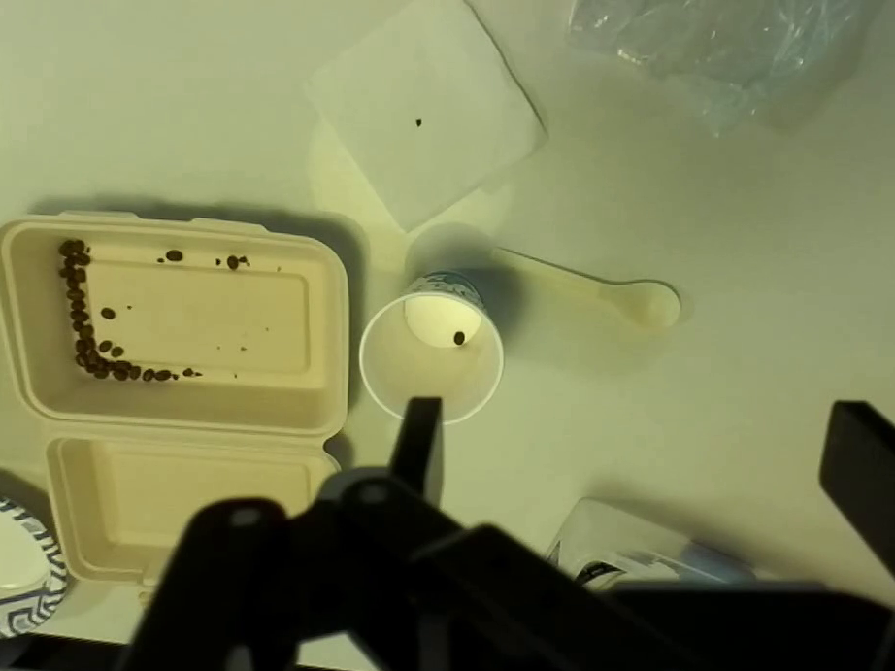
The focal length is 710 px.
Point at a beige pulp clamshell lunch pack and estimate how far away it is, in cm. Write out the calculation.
Position in the image: (192, 423)
Opposite edges: (31, 407), (347, 407)
Apparent size = 347 - 31 = 316 px
Actual size ~ 23.0 cm
Depth = focal length * actual size / apparent size = 710 * 23.0 / 316 = 51.7 cm
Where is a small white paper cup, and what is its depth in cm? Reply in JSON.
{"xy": [405, 363], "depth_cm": 49.0}
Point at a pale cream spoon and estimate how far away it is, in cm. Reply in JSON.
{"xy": [600, 285], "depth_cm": 53.0}
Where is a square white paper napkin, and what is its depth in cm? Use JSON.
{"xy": [435, 120], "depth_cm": 49.0}
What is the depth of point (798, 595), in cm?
9.5
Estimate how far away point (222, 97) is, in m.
0.49
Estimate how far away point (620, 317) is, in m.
0.54
